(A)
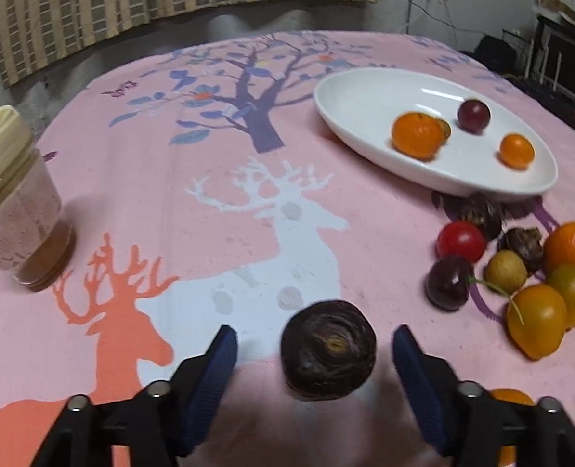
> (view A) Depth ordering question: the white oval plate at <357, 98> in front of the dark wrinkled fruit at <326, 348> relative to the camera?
Nope
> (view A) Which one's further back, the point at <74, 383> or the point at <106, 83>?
The point at <106, 83>
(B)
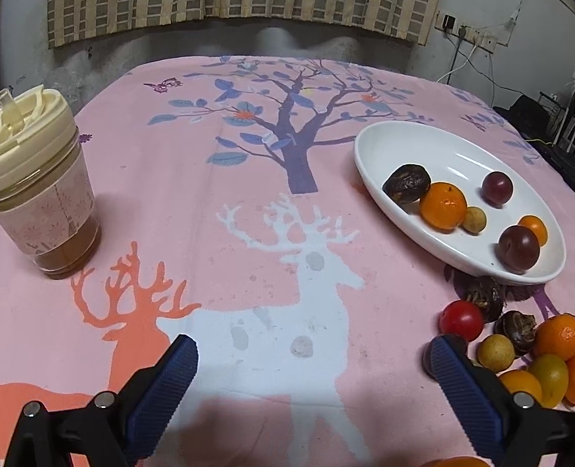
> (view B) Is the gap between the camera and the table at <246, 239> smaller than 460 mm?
Yep
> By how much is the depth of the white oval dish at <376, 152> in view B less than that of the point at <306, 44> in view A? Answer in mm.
217 mm
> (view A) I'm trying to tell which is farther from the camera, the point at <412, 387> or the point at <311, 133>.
The point at <311, 133>
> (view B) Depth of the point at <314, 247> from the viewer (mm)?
218 mm
